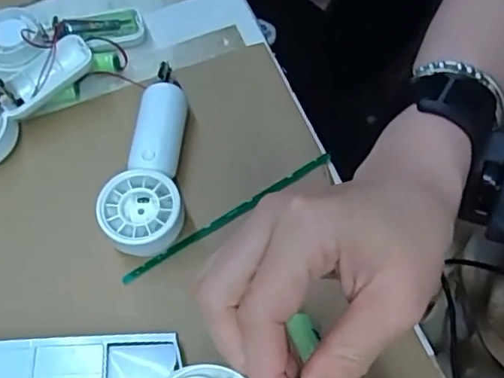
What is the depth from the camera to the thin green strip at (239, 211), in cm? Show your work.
Edge pixels: (122, 281), (329, 156)
Real size across the line of sight ≈ 14.7 cm
Apparent size = √((329 − 122)² + (281 − 156)²) = 242 px
Focal length ≈ 560 px
Distance from the camera = focal length × real size ÷ apparent size = 560 × 14.7 ÷ 242 = 34.0 cm
